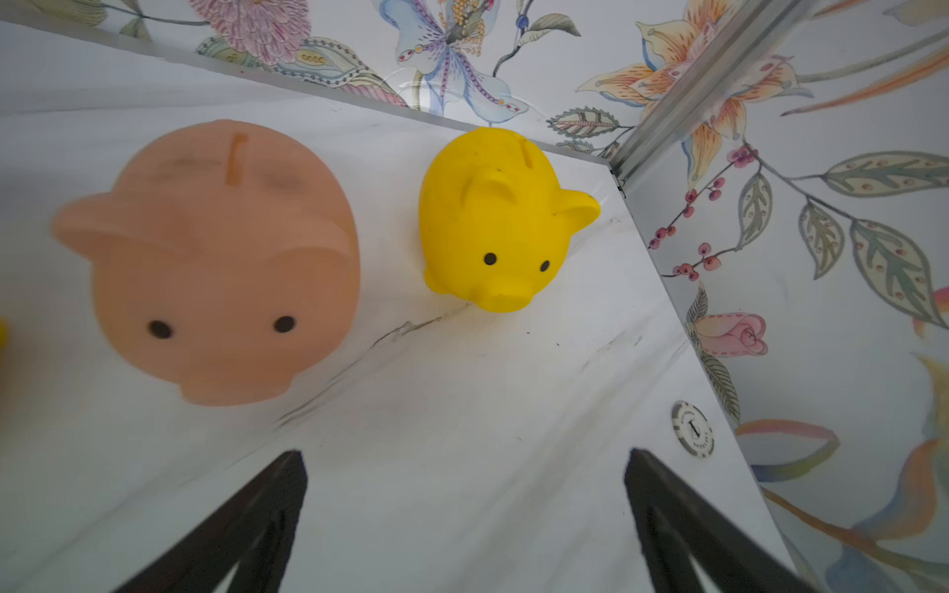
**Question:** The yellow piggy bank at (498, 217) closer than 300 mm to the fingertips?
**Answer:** Yep

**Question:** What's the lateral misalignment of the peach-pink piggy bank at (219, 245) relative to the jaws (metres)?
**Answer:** 0.081 m to the left

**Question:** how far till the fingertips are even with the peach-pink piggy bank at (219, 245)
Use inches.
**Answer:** Around 1.5 in

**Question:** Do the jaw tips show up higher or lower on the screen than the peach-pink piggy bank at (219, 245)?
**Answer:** Lower

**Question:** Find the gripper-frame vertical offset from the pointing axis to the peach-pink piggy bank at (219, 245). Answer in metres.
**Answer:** 0.050 m up

